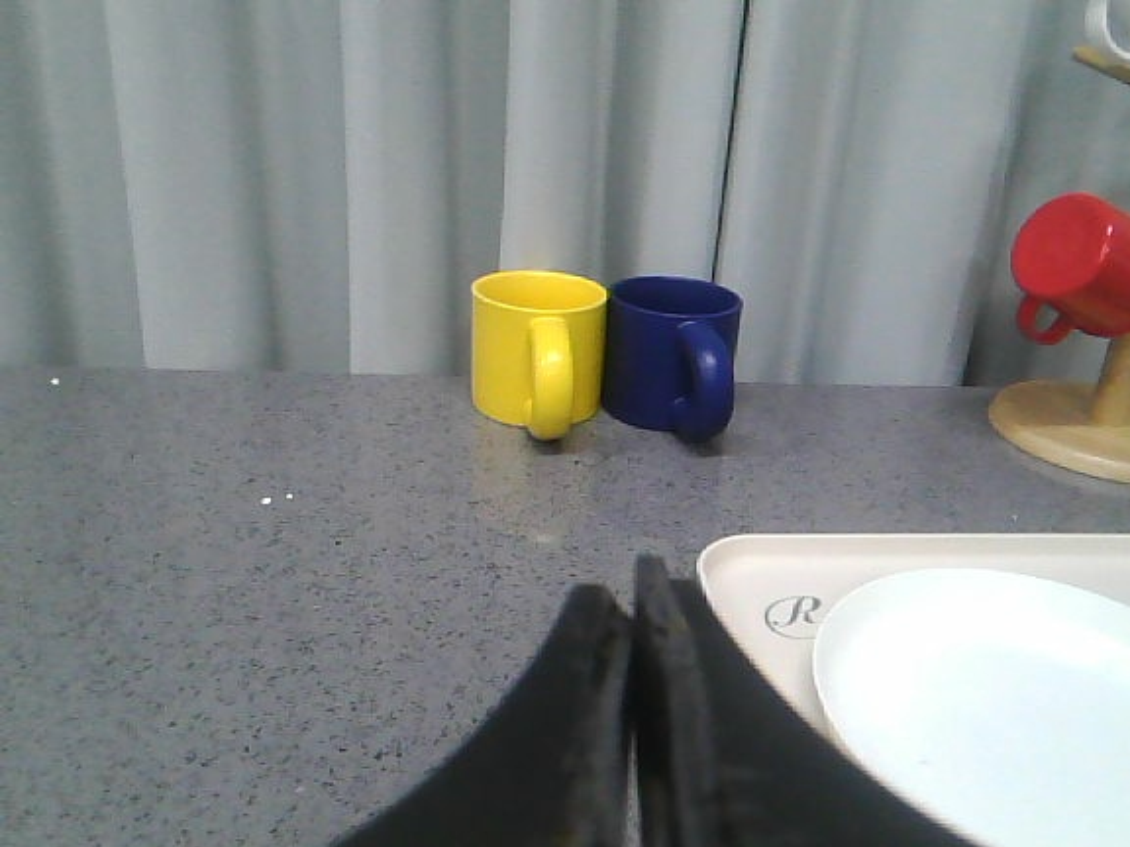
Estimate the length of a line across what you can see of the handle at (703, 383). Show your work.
Actual size ≈ 7.1 cm
Edges: (703, 324), (703, 440)
Size in pixels = 440 − 324 = 116 px
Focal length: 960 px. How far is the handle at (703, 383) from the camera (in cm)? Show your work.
Distance from the camera = focal length × actual size / size in pixels = 960 × 7.1 / 116 = 58.8 cm
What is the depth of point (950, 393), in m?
0.729
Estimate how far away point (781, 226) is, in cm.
67.4
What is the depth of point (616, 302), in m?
0.616
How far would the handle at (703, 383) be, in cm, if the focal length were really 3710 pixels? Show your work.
Distance from the camera = focal length × actual size / size in pixels = 3710 × 7.1 / 116 = 227.1 cm
